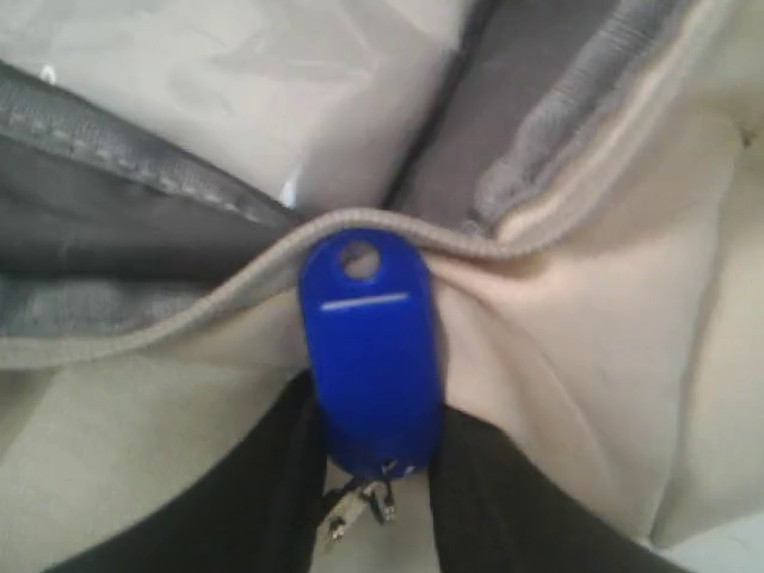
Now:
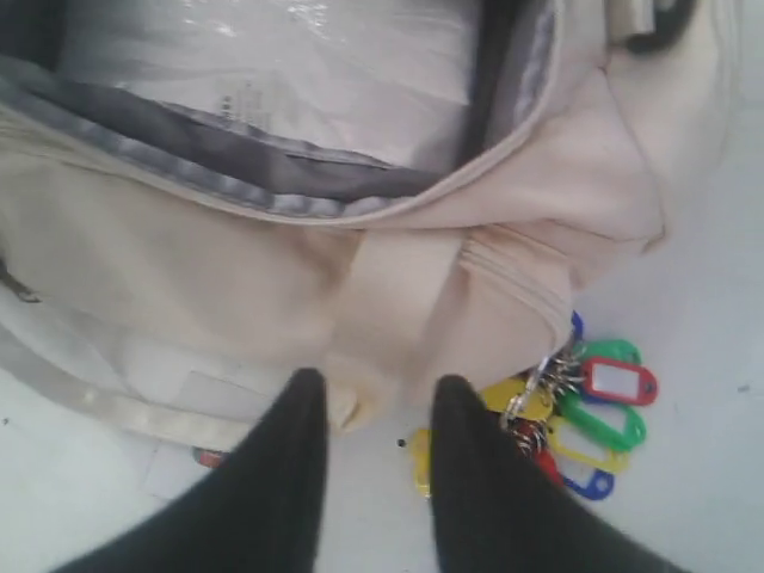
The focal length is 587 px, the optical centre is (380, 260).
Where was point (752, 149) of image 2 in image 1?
out of view
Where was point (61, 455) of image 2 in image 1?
out of view
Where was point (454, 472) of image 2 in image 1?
on the gripper
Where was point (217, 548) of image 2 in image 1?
on the gripper
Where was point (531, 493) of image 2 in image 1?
on the gripper
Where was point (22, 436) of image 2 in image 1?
out of view
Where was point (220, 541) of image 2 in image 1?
on the gripper
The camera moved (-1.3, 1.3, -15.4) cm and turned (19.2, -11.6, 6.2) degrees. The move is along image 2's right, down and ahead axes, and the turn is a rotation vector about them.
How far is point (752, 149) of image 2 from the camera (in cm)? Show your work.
Match in image 1: out of view, so can't triangulate
Depth by eye ≈ 37.5 cm
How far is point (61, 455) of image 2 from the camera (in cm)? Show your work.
Match in image 1: out of view, so can't triangulate
Depth by eye ≈ 33.8 cm
